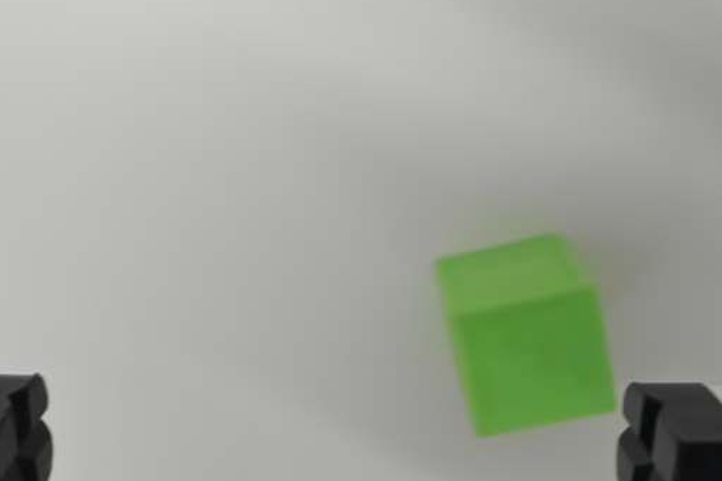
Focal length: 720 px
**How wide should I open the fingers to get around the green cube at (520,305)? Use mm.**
That'd be about 52 mm.

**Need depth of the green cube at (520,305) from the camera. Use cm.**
Its depth is about 25.0 cm.

